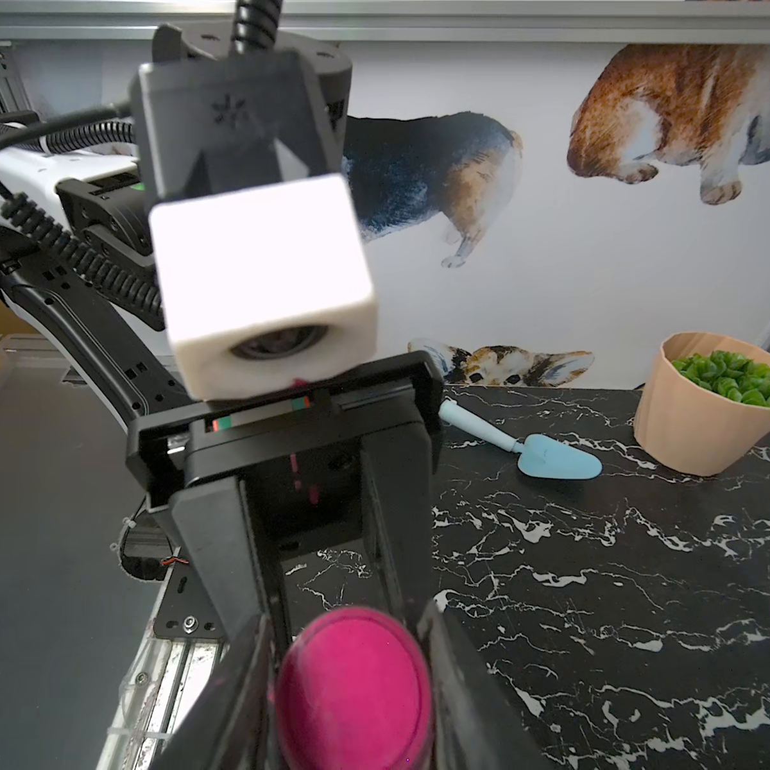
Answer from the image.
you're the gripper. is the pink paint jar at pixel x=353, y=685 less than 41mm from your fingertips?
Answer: Yes.
